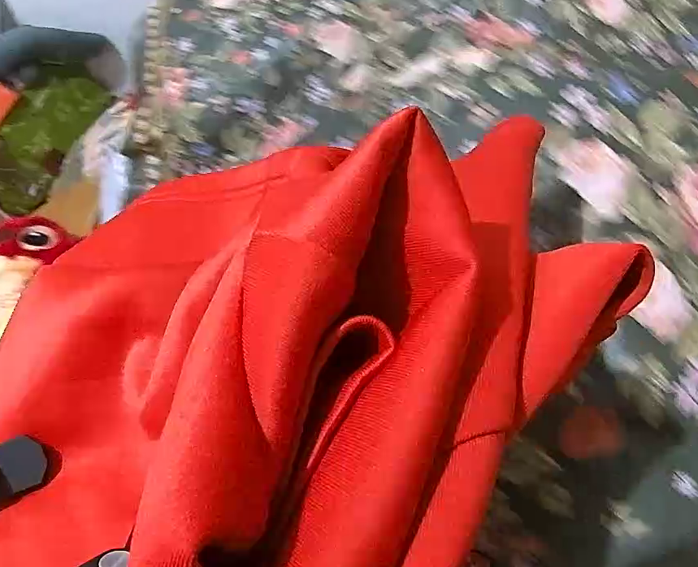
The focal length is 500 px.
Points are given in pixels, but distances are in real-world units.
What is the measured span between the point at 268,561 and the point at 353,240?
0.06 m

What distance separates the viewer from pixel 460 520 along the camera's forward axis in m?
0.07

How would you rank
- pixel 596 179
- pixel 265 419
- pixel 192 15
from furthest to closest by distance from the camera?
pixel 192 15 > pixel 596 179 > pixel 265 419

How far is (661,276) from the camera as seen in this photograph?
0.663ft

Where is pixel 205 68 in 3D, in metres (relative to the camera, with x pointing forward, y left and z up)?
(0.510, 0.152, 0.245)

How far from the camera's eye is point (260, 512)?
0.07 meters

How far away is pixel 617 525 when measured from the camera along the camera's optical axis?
0.16 m

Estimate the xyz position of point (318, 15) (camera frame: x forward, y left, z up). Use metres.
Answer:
(0.482, 0.024, 0.289)

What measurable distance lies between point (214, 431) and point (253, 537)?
1.9cm

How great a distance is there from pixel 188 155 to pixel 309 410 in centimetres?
51.5

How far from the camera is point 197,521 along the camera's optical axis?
0.209 feet

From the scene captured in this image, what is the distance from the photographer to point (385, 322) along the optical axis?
0.09 m

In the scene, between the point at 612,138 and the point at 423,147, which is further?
the point at 612,138

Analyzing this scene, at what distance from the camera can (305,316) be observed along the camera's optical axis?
7.6 cm

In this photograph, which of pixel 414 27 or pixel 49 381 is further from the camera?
pixel 414 27

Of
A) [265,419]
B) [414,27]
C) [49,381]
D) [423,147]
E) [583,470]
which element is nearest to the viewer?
[265,419]

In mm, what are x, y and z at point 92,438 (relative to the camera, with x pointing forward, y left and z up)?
(140, 82, -49)

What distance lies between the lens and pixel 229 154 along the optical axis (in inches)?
20.94

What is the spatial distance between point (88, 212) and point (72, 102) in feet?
3.14

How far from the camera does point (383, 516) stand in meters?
0.07

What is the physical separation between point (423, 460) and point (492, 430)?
1.5cm

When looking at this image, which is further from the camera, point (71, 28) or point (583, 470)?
point (71, 28)

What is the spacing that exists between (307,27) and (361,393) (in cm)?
49.7
